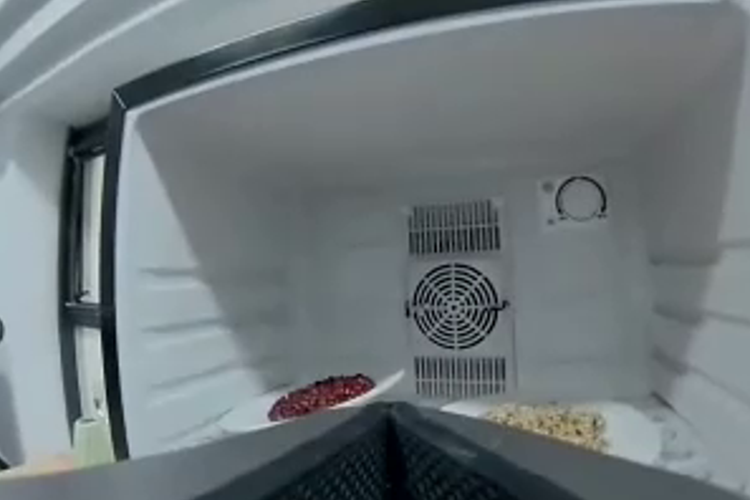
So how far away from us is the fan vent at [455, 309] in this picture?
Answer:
Approximately 354 mm.
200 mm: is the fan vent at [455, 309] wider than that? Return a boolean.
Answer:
False
